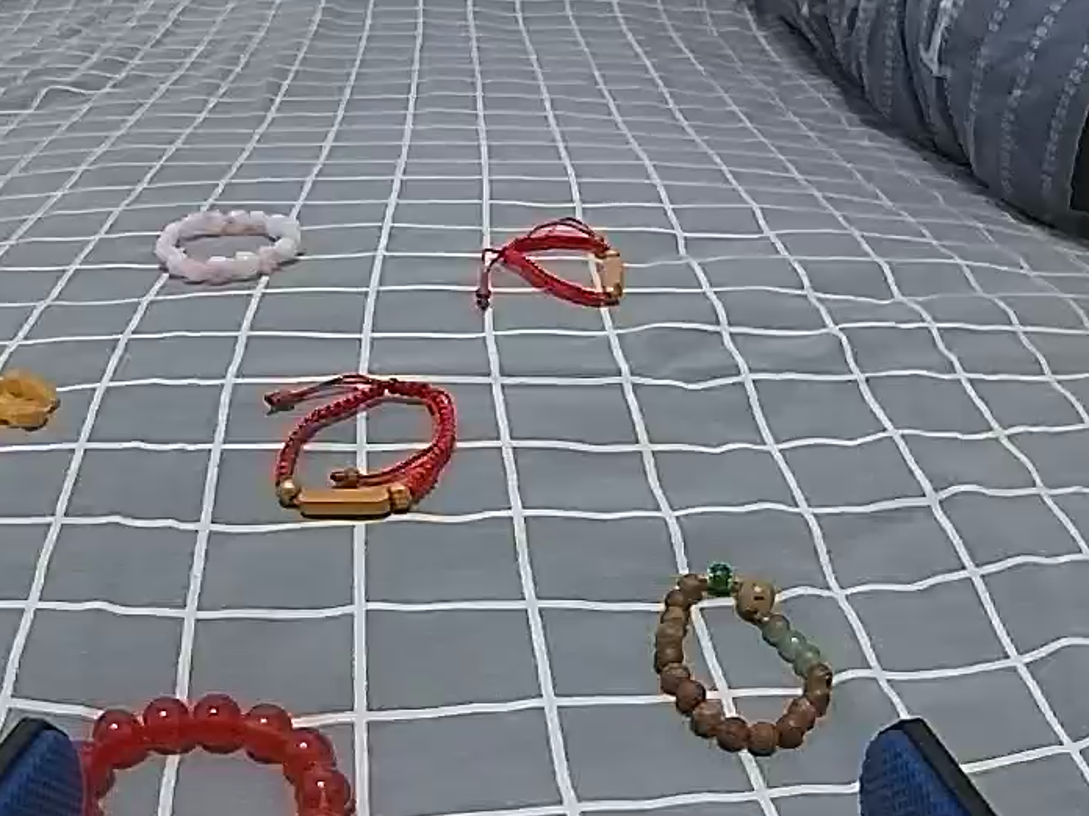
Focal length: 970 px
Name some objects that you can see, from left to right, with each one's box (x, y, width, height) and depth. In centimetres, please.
1. white pearl hair clip: [155, 208, 149, 77]; 44.9 cm
2. red string bracelet: [266, 374, 191, 145]; 30.5 cm
3. red string bracelet: [476, 217, 148, 93]; 45.9 cm
4. brown bead bracelet: [654, 564, 180, 193]; 27.8 cm

